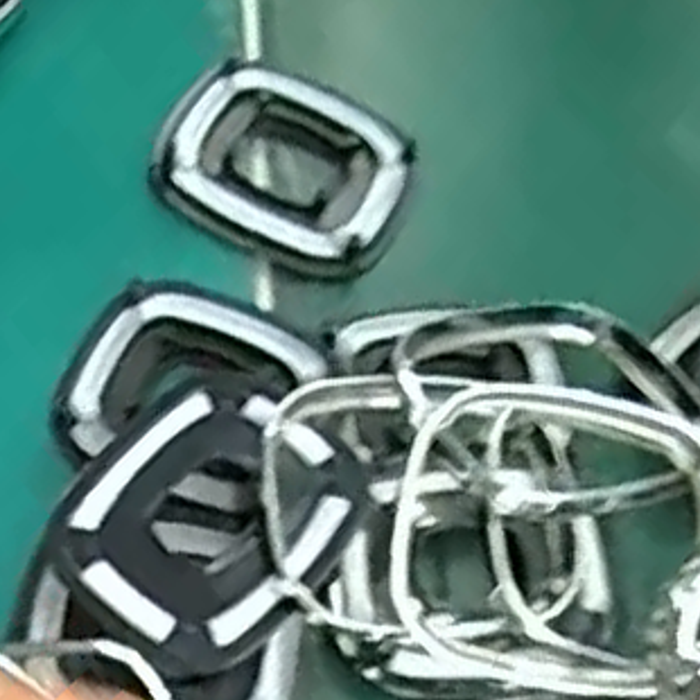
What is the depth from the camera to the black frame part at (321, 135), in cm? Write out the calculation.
Edges: (164, 121), (394, 229)
Actual span across the view: about 11.4 cm
Span in the image = sqrt((394 - 164)^2 + (229 - 121)^2) = 254 px
Focal length: about 1460 px
Depth = focal length * actual span / span in the image = 1460 * 11.4 / 254 = 65.5 cm
